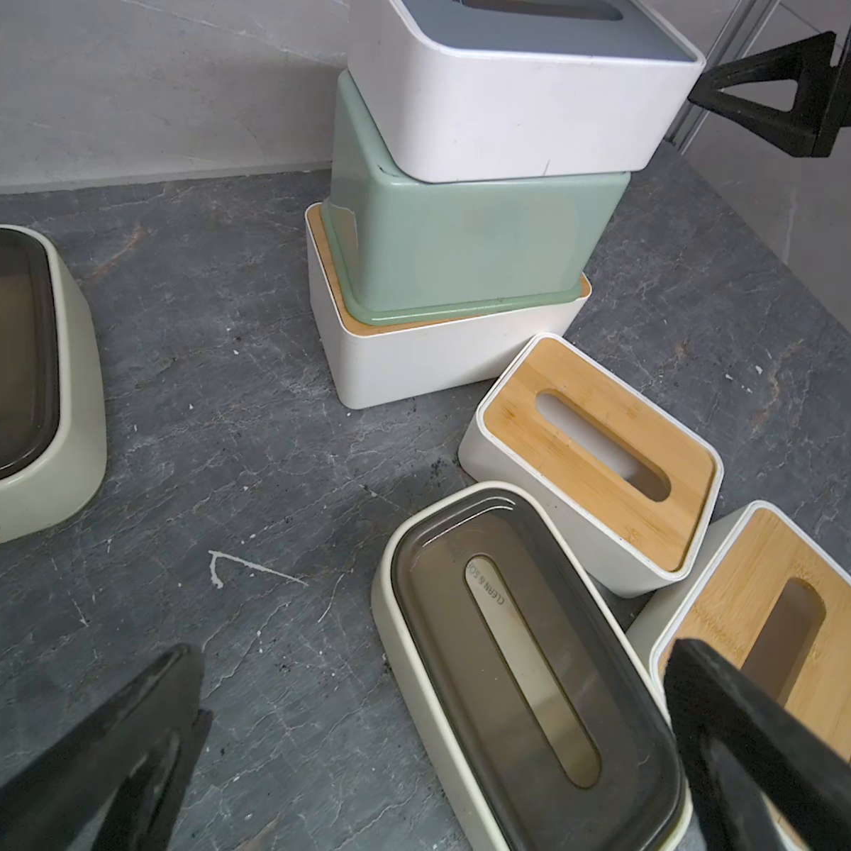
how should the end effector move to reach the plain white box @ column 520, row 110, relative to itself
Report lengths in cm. Right 4.2cm, up 10.4cm and forward 21.8cm.
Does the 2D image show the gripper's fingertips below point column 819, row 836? No.
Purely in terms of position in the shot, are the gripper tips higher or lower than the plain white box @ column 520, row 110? Lower.
